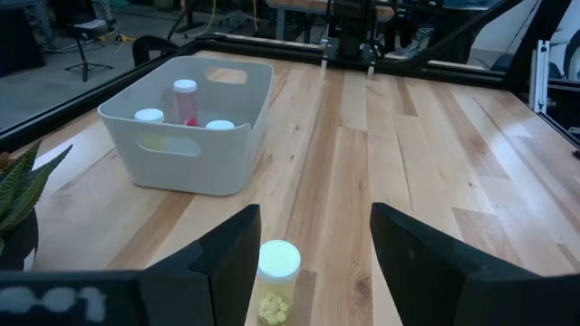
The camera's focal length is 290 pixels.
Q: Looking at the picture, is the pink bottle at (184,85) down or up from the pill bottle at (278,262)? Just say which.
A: up
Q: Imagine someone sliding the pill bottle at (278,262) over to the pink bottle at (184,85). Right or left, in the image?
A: left
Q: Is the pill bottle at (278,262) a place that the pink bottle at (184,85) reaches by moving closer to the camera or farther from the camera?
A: closer
